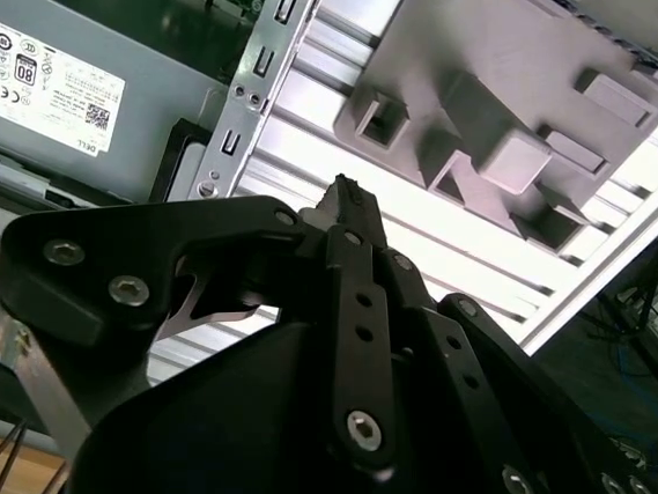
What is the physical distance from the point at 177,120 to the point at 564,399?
0.183 m

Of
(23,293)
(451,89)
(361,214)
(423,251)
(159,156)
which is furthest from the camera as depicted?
(423,251)

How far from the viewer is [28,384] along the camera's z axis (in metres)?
0.075

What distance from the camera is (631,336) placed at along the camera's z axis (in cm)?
110.9

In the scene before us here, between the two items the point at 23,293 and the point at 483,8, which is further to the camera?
the point at 483,8

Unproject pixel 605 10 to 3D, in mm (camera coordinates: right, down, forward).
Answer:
(188, -161, 310)

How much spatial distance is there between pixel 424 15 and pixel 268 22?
18.7 cm

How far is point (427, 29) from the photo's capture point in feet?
1.051

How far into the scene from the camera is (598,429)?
9.3 cm

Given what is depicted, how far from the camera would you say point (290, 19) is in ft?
0.553

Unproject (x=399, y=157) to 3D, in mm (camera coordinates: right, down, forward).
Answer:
(57, -73, 373)

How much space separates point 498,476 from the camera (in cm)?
6.6

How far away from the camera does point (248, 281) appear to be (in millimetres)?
110

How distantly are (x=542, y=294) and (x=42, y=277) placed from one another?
1.512 ft

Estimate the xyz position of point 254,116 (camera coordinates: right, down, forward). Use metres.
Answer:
(-0.031, -0.055, 0.190)

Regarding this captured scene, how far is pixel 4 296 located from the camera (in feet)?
0.236

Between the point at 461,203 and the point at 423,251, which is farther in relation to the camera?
the point at 423,251

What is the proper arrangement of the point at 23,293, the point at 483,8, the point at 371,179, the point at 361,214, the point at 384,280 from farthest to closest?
the point at 371,179 → the point at 483,8 → the point at 361,214 → the point at 384,280 → the point at 23,293

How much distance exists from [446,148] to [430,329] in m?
0.269

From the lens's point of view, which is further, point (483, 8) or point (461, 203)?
point (461, 203)

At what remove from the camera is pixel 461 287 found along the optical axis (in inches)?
17.74

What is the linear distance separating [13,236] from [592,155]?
388 mm

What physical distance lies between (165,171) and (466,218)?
0.282 metres
